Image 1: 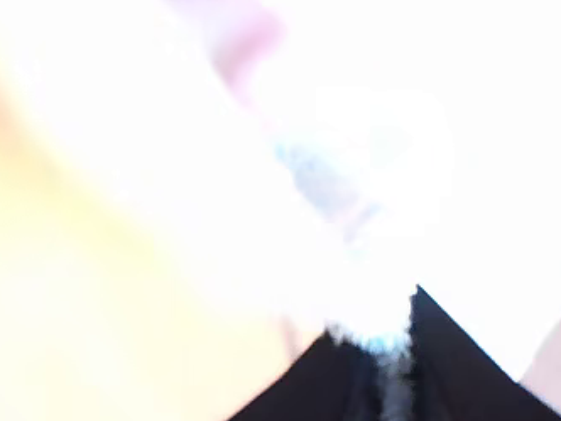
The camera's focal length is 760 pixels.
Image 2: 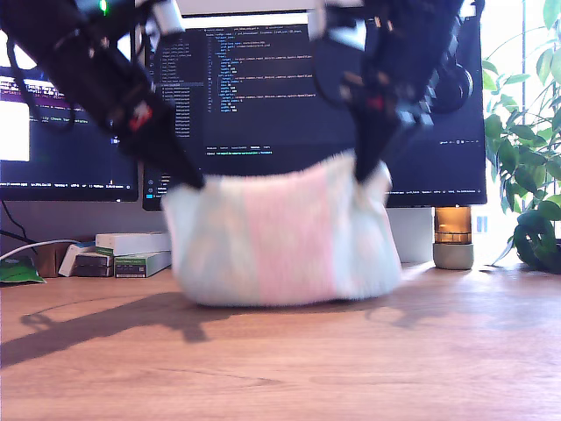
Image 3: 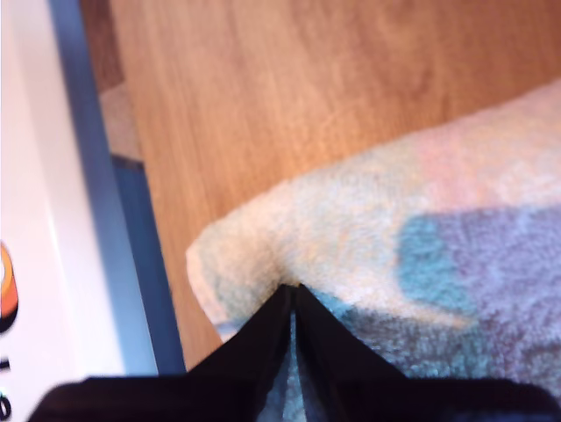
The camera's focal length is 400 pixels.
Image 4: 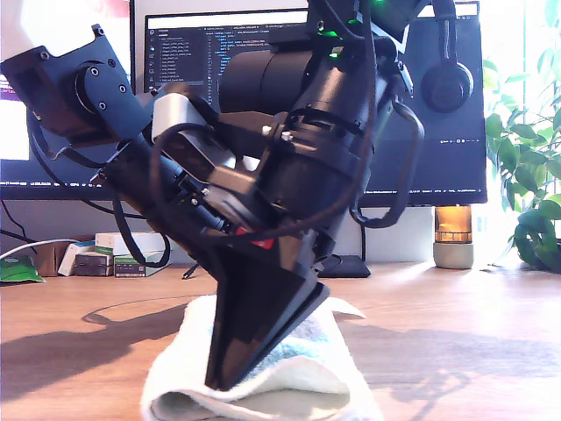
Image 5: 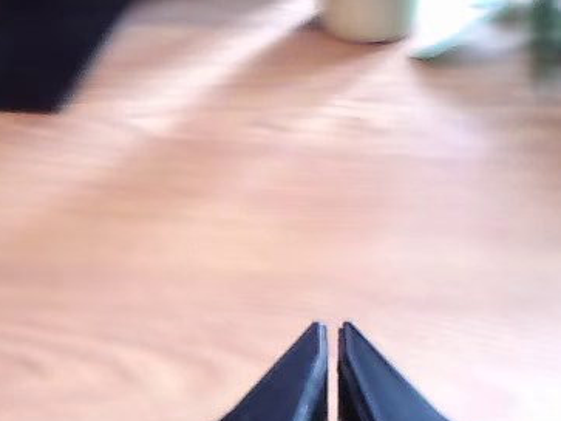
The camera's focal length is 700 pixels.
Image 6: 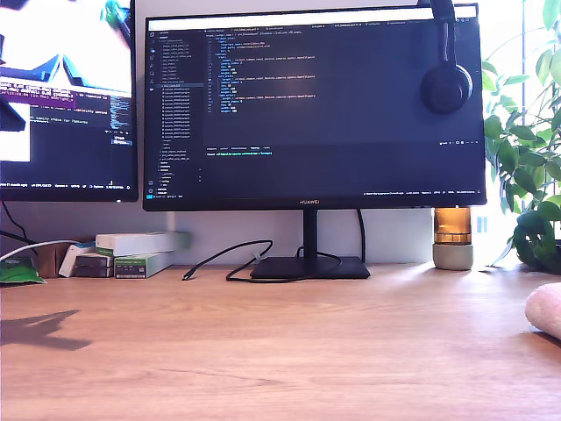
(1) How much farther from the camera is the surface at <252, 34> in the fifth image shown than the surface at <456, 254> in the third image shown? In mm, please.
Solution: 304 mm
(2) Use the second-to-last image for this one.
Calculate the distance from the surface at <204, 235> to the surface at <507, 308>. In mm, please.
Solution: 130 mm
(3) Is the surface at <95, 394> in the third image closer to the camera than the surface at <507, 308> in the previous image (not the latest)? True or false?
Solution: true
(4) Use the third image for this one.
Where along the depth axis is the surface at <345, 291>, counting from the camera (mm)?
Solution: 123 mm
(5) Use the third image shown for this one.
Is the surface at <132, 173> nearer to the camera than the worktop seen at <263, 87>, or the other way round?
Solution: the worktop seen at <263, 87>
